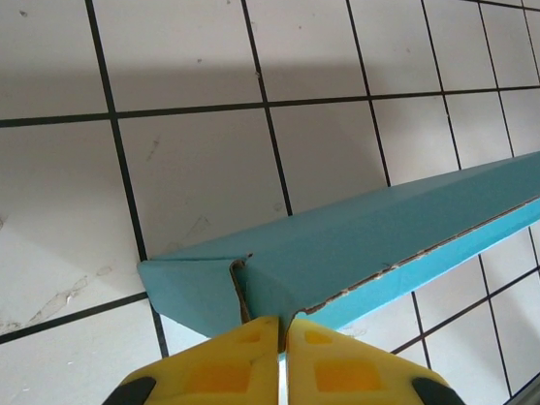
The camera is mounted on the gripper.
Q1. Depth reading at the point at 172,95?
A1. The point at 172,95 sits about 22.9cm away.

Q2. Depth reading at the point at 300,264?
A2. The point at 300,264 sits about 10.3cm away.

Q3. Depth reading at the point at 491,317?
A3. The point at 491,317 sits about 36.0cm away.

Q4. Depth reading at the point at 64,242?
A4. The point at 64,242 sits about 19.4cm away.

